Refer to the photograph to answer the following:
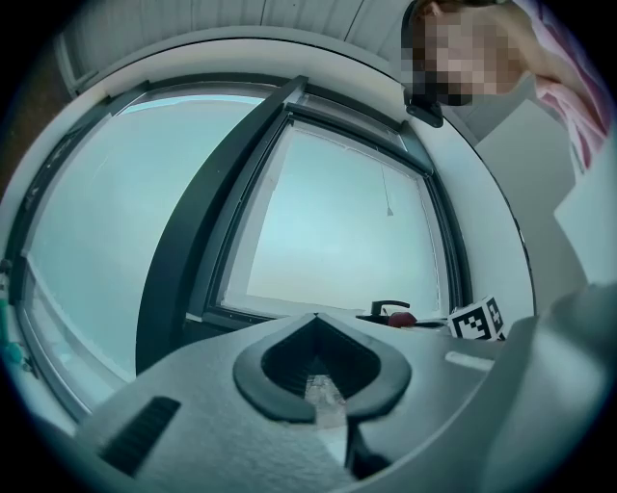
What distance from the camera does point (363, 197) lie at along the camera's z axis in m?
0.52

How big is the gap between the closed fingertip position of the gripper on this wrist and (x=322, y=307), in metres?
0.26

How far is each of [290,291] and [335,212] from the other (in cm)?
28.0

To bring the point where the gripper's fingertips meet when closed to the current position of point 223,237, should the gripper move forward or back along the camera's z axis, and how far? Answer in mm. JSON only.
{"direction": "forward", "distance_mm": 151}

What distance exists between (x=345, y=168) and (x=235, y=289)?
0.58 m

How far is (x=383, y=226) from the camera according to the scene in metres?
0.50

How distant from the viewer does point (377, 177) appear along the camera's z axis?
591mm

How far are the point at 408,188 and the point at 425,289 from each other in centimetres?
50.7

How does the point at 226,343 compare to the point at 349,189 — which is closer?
the point at 226,343

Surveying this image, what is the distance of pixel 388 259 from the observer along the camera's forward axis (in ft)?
1.50

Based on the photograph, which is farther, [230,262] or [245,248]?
[245,248]

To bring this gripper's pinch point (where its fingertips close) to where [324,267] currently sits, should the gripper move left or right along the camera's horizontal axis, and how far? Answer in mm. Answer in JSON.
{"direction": "right", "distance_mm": 29}

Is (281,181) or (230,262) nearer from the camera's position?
(230,262)

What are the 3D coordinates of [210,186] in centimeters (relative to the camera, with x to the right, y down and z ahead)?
(-20.8, -12.5, 25.7)

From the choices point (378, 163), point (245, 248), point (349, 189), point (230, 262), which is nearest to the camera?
point (230, 262)

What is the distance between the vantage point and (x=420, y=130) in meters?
0.75

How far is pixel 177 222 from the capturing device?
217 millimetres

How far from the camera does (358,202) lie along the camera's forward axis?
50.2cm

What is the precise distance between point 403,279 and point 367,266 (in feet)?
0.53

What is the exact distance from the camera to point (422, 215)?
60.9 cm

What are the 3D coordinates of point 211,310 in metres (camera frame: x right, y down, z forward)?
(-0.185, 0.121, 0.230)

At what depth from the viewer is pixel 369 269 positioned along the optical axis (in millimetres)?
425

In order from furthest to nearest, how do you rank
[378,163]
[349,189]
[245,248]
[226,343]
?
[378,163], [349,189], [245,248], [226,343]

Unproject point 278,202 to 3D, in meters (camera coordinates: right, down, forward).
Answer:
(-0.095, -0.129, 0.414)

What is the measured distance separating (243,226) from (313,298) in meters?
0.26

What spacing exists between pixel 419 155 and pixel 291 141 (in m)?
0.82

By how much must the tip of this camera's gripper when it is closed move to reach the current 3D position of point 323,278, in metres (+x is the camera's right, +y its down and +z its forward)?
(0.026, 0.033, 0.267)
